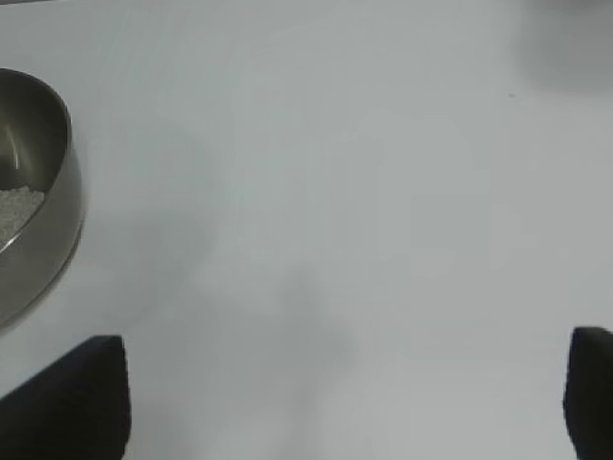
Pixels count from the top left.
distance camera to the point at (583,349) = 11.1 cm
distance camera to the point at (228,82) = 51.9 cm
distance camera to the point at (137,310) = 38.0 cm
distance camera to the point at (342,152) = 45.1 cm
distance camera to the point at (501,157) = 43.1 cm
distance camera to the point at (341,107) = 48.3 cm
